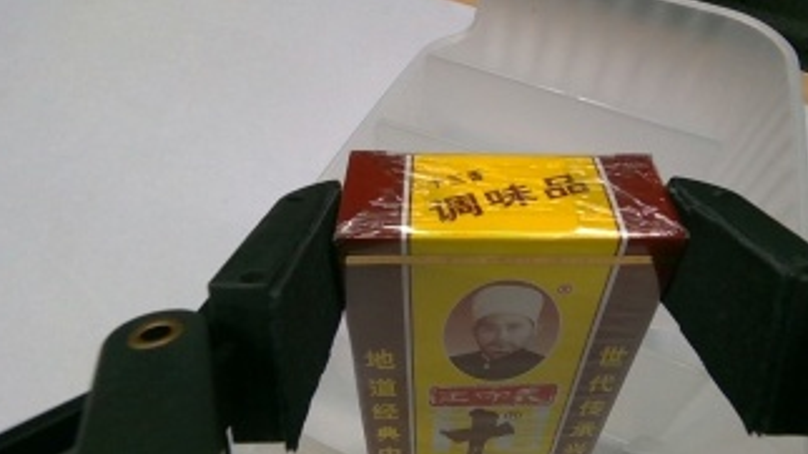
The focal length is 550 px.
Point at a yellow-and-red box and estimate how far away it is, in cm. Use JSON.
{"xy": [513, 249], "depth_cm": 8.2}
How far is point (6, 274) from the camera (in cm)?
21.6
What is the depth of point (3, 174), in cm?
24.9
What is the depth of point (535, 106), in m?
0.231
